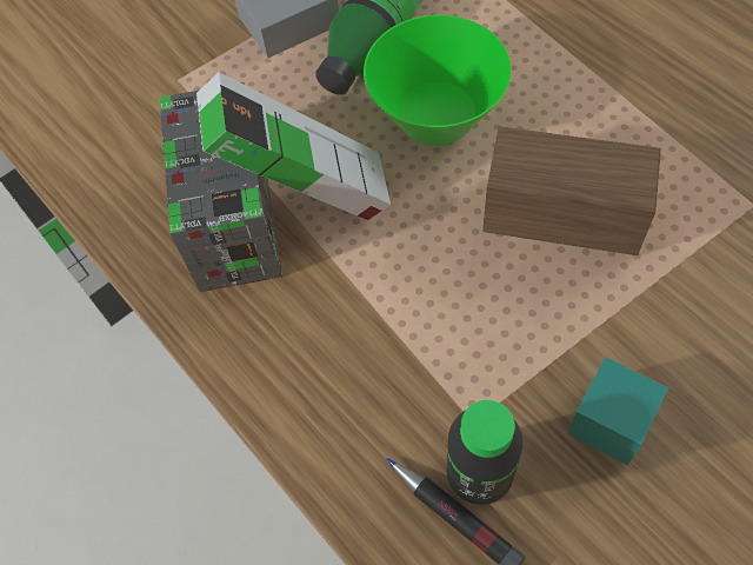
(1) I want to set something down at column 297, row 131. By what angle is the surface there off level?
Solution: 49 degrees
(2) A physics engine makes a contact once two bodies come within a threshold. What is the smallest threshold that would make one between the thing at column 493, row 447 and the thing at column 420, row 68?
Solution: 9 in
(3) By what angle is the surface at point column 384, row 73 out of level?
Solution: 65 degrees
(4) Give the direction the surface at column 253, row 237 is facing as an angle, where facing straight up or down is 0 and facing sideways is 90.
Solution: 90 degrees
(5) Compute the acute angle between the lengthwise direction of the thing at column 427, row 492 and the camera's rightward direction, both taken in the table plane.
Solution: 40 degrees
